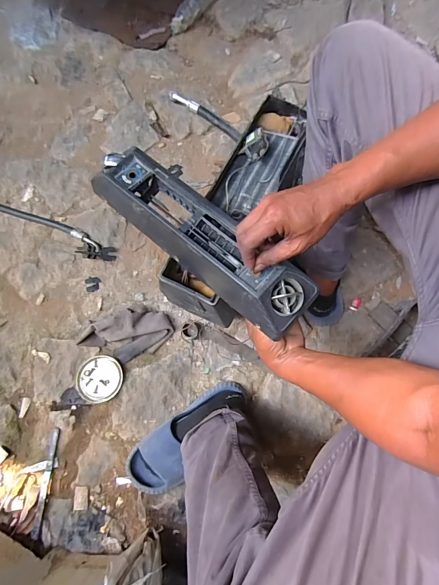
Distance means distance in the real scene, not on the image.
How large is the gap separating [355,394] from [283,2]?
1.275 metres

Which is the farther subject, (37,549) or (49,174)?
(49,174)

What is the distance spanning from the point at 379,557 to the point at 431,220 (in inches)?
14.72

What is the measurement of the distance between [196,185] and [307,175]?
1.369ft

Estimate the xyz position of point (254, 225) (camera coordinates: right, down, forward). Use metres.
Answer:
(0.041, -0.073, 0.383)

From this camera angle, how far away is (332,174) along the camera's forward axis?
38.7 centimetres

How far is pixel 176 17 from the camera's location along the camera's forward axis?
1086mm

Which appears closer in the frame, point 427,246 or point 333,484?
point 333,484

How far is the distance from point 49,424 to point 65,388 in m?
0.085

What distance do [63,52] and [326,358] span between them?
1.217m

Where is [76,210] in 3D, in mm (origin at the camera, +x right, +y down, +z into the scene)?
(-380, -211, 936)

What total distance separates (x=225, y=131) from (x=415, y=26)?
27.11 inches

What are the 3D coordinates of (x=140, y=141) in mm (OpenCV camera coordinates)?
(-215, -407, 973)

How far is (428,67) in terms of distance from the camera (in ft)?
1.360

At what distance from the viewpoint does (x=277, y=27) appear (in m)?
1.096

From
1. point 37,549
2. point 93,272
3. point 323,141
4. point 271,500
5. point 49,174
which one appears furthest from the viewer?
point 49,174

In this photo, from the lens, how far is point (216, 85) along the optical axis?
1049 millimetres

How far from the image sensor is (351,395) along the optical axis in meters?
0.350

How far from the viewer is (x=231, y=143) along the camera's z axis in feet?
3.172

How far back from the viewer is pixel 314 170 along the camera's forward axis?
0.563m

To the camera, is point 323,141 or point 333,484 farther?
point 323,141

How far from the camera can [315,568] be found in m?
0.260

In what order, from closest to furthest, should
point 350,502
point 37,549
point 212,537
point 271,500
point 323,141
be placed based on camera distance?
1. point 350,502
2. point 212,537
3. point 271,500
4. point 323,141
5. point 37,549
